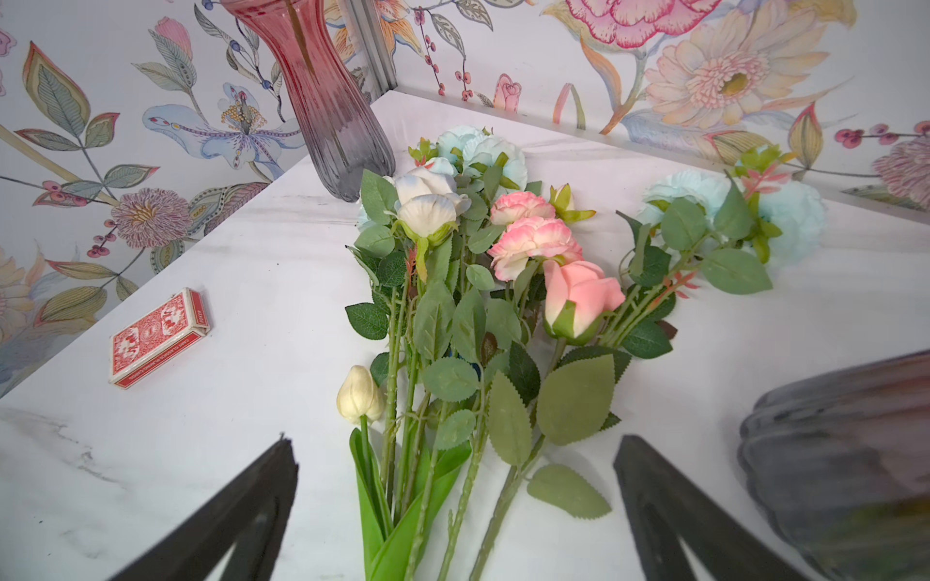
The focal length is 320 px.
For a loop over y counting up from 0 in top-left-origin pixel coordinates, which is reached first, the large leaf seen at x=557, y=485 or the pink rose seen at x=534, y=236?
=> the pink rose
If the bloom seen at x=150, y=214 and the large leaf seen at x=557, y=485 were packed in a box in reverse order from how the photo shows them, which side would the bloom seen at x=150, y=214 be on, right or left?
=> right
Sharing only one half of the picture, left or right, which half would mostly show the bloom seen at x=150, y=214?
=> left
Picture a shutter sliding up over the image from the bottom. Which gets covered first: the pink rose seen at x=534, y=236 or the large leaf seen at x=557, y=485?
=> the large leaf
